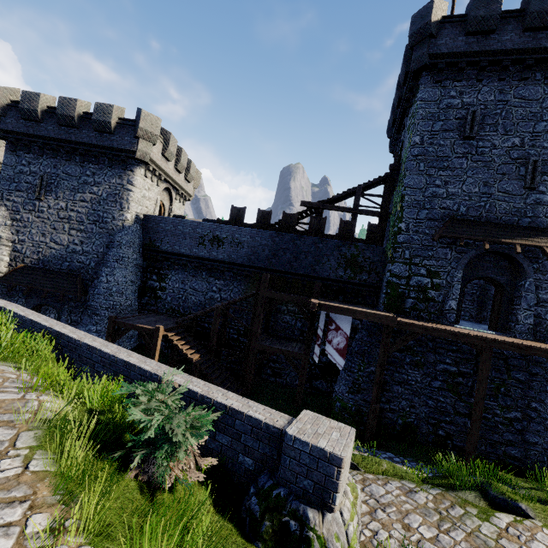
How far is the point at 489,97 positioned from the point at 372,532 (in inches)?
773

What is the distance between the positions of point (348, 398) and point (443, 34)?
20227 mm

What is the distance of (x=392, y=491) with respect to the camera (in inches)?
283

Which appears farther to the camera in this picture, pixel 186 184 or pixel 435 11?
pixel 186 184

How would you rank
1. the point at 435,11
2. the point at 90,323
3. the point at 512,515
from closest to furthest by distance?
the point at 512,515 → the point at 435,11 → the point at 90,323

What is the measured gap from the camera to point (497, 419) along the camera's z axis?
13.0 meters

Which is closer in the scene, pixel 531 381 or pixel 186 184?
pixel 531 381

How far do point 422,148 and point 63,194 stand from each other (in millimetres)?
23608

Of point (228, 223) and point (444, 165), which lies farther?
point (228, 223)

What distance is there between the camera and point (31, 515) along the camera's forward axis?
2525 millimetres

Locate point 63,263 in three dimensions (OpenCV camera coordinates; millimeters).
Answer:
(-14876, -757, 19391)

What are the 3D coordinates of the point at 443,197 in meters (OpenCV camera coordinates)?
(9.21, -4.17, 14.92)

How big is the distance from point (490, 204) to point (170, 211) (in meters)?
24.0

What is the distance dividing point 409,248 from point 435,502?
11.6m

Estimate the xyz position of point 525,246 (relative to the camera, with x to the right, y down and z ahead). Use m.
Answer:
(12.40, -1.37, 13.52)

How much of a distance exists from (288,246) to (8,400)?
1588 centimetres

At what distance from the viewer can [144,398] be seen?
3807 mm

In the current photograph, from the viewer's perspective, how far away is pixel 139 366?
6.37 m

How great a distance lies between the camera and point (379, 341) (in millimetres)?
14641

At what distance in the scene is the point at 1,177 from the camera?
19531 millimetres

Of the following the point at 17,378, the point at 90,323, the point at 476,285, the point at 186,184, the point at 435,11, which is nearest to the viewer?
the point at 17,378

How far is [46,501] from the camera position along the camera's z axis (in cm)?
270

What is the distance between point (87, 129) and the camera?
62.1ft
